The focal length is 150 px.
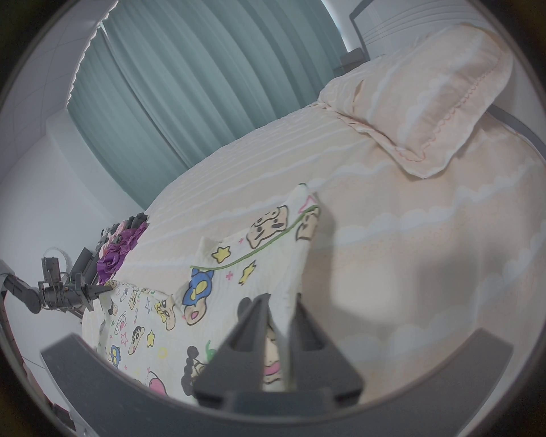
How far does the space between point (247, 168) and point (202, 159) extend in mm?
1327

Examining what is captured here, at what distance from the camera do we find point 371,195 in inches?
4.56

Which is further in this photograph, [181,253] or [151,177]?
[151,177]

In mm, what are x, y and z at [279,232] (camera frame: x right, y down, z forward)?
(6, 11, 118)

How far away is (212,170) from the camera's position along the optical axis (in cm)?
53.6

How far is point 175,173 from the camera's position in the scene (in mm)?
1495

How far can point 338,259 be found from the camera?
9.6 cm

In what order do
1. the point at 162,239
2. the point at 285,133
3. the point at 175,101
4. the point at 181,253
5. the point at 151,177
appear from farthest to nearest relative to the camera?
the point at 151,177 → the point at 175,101 → the point at 285,133 → the point at 162,239 → the point at 181,253

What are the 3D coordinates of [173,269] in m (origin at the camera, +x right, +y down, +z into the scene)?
(-0.150, 0.076, 0.190)

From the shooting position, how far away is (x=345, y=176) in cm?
14.8

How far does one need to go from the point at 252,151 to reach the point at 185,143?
1266 millimetres

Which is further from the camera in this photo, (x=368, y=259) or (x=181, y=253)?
(x=181, y=253)

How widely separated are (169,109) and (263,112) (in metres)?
0.898

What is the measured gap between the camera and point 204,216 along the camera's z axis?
25.7cm

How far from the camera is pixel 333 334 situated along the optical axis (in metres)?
0.067

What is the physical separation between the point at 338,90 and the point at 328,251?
0.481 metres

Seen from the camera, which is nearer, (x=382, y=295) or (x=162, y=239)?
(x=382, y=295)

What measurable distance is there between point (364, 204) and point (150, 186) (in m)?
2.411

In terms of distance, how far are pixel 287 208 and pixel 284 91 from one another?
1.238 m

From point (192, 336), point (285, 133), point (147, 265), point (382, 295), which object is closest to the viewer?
point (382, 295)

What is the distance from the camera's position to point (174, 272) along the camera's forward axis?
182mm

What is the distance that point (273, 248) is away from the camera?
11.3cm

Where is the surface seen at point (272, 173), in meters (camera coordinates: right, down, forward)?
(-0.001, -0.076, 0.242)
